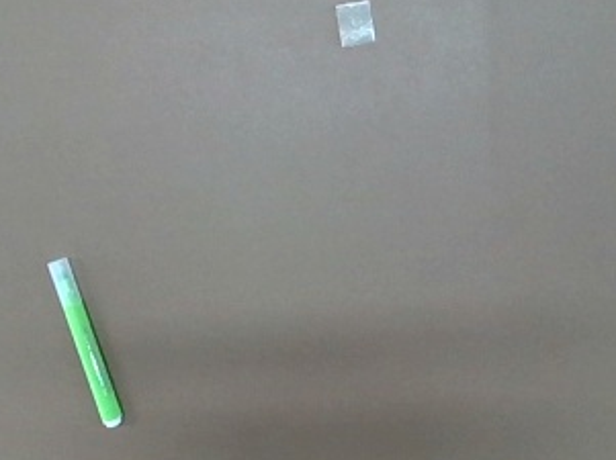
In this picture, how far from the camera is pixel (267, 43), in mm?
roughly 556 millimetres
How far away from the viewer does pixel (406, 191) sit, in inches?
roughly 22.2 inches
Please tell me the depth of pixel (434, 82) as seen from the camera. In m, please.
roughly 0.554 metres
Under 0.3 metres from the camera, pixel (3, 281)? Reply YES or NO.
NO
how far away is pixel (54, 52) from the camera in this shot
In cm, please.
roughly 56.3 centimetres
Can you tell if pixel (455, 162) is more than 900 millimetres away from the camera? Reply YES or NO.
NO
